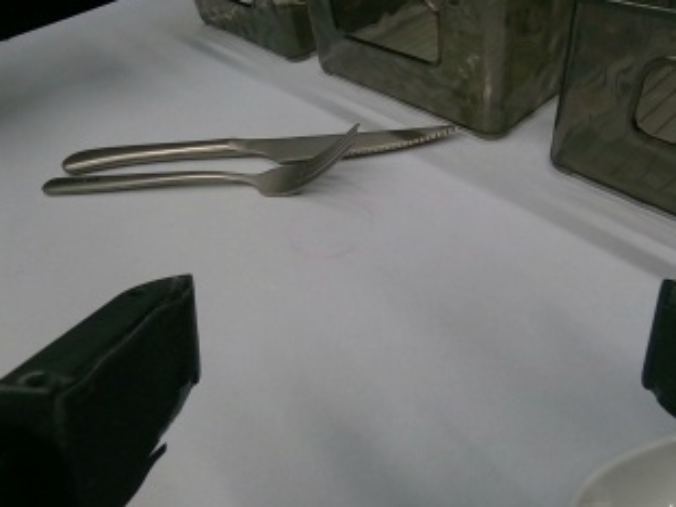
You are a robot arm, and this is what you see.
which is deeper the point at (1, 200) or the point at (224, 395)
I think the point at (1, 200).
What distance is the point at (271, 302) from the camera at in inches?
That's 7.6in.
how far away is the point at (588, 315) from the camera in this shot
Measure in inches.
I'd say 6.2in.
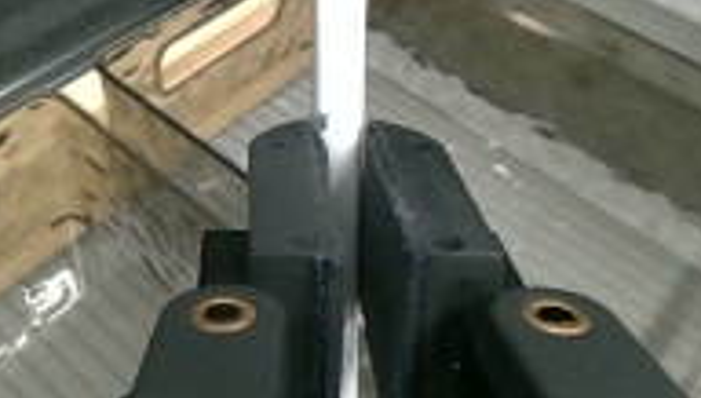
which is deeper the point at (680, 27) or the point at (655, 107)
I think the point at (680, 27).
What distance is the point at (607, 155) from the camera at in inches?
That's 14.8in.
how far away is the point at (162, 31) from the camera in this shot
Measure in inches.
I'd say 13.0in.
